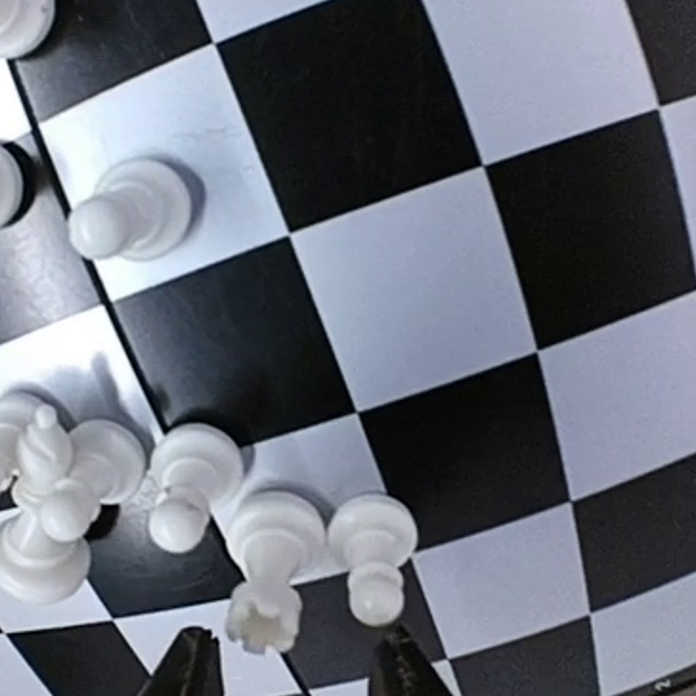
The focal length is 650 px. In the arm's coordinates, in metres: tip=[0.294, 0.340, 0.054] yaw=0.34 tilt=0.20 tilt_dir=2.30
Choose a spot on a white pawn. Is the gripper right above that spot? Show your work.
White pawn: at (194, 463)
Going straight down, the gripper lands at: (302, 573)
Error right in the image ≈ -0.017 m
Error up in the image ≈ 0.026 m
Image right, in the arm's axes = (cos(yaw), sin(yaw)) = (cos(0.34), sin(0.34)) = (0.943, 0.333)
Image up, in the arm's axes = (-sin(yaw), cos(yaw)) = (-0.333, 0.943)
Move = error right · image right + error up · image up = -0.017 · (0.943, 0.333) + 0.026 · (-0.333, 0.943) = (-0.025, 0.019) m
New position = tip + move = (0.294, 0.340) + (-0.025, 0.019) = (0.269, 0.359) m
Length of the move = √((-0.025)² + 0.019²) = 0.031 m
Lined up (within 0.02 m)? 0.031 ≥ 0.02, so no
